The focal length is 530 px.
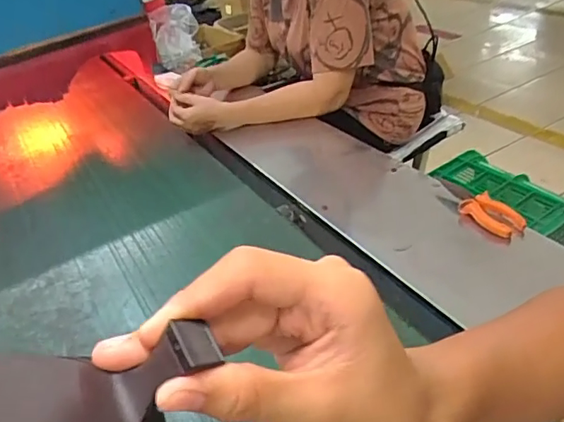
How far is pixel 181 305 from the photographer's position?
0.623 feet

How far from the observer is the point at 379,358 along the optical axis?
21.2cm

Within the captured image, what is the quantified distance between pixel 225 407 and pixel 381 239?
1.892ft

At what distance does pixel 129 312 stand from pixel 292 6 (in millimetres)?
788

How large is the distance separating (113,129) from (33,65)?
0.766 ft

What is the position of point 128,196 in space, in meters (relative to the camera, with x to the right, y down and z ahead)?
(-0.297, -0.028, 1.020)

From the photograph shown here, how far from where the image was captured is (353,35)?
1060 mm

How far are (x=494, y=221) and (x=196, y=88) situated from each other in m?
0.763

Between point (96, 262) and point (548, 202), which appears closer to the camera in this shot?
point (96, 262)

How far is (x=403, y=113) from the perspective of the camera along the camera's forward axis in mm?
1262

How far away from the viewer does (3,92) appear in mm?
1255

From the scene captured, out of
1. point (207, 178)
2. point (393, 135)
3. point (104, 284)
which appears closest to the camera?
point (104, 284)

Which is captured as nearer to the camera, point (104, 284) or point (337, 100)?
point (104, 284)

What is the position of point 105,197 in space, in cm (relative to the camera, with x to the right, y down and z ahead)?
(-34.3, -2.7, 102.6)

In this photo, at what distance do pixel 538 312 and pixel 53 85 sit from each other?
49.05 inches

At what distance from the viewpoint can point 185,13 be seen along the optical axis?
5.243 ft

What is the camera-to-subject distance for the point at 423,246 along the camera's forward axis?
2.365 ft

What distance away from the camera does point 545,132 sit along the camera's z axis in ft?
8.221

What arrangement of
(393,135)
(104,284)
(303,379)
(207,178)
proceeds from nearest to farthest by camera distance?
(303,379), (104,284), (207,178), (393,135)

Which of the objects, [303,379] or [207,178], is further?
[207,178]

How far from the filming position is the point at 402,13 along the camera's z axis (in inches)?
46.21

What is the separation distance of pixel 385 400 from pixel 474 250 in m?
0.547

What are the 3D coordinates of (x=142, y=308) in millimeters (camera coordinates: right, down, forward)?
(-194, 136, 733)
